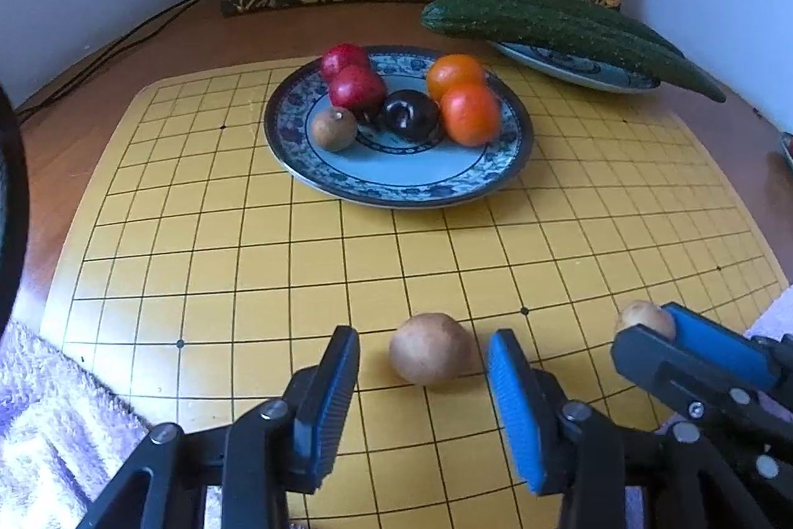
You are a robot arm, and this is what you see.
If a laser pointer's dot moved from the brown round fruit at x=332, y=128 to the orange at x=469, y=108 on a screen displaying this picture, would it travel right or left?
right
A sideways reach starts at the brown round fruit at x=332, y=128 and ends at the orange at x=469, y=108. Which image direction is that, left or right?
right
